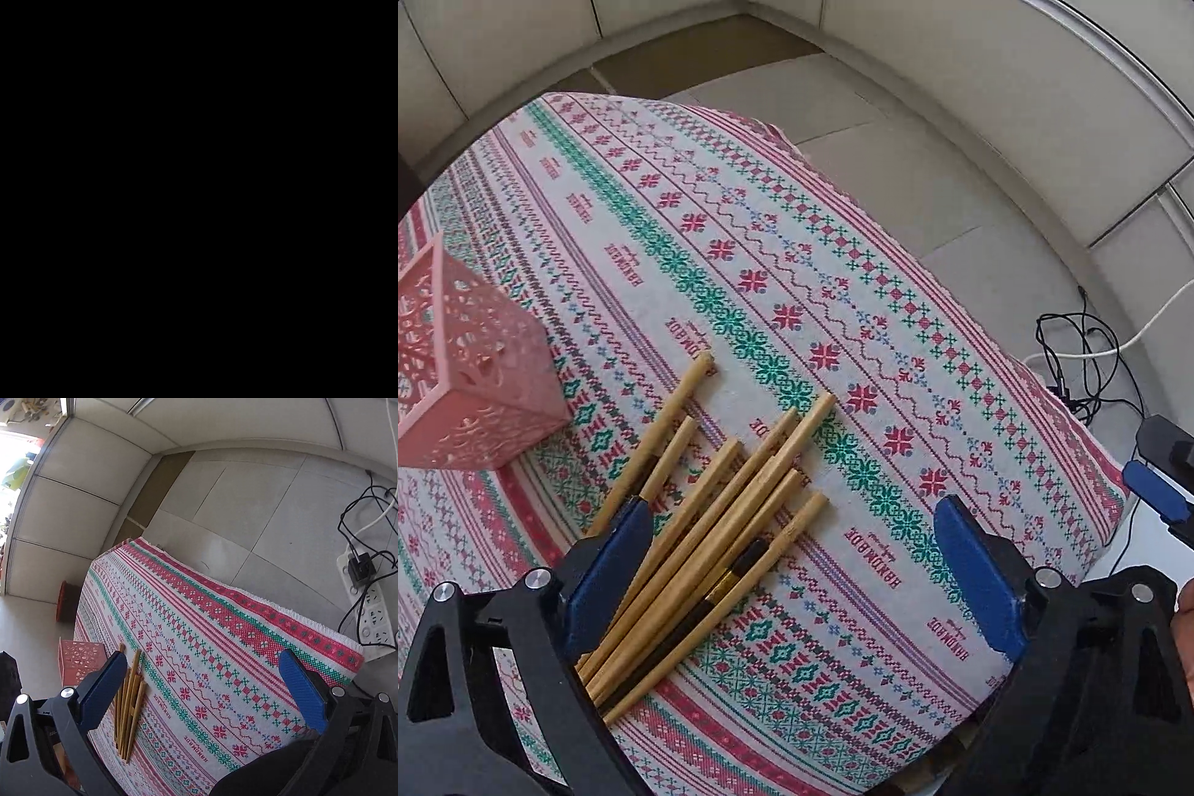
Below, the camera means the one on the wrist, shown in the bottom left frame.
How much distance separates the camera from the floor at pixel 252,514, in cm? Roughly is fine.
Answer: 47 cm
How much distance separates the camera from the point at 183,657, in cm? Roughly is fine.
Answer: 20 cm
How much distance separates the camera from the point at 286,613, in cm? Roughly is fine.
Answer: 15 cm
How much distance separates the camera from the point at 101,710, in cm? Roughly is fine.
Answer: 7 cm
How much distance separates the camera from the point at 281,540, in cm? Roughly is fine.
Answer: 41 cm
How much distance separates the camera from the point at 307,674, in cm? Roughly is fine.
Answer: 8 cm
